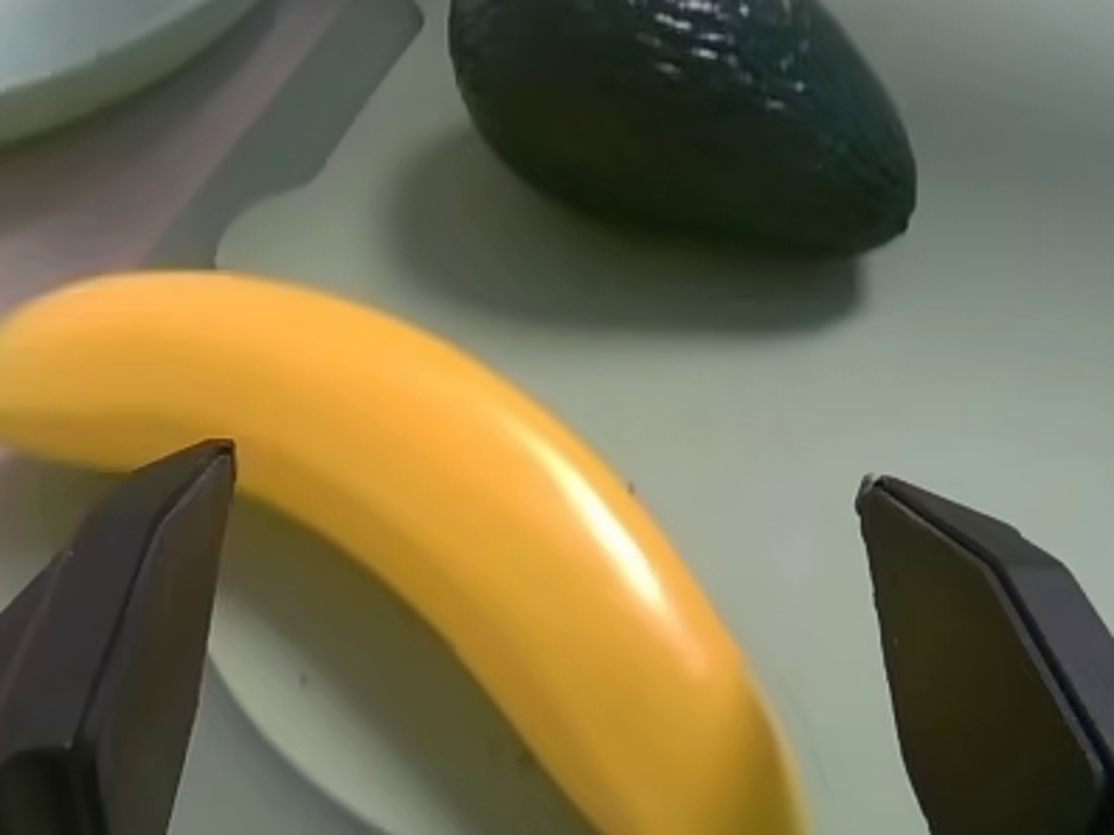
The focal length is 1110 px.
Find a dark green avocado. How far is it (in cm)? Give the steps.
Location: (659, 77)
Opposite edges: (447, 38), (880, 87)
Apparent span = sqrt((880 - 447)^2 + (87 - 38)^2) = 436 px
Real span: about 8.4 cm
Distance from the camera = focal length * real span / apparent span = 1110 * 8.4 / 436 = 21.4 cm
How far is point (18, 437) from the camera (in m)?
0.182
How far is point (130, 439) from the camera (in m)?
0.177
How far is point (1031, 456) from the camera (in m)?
0.194
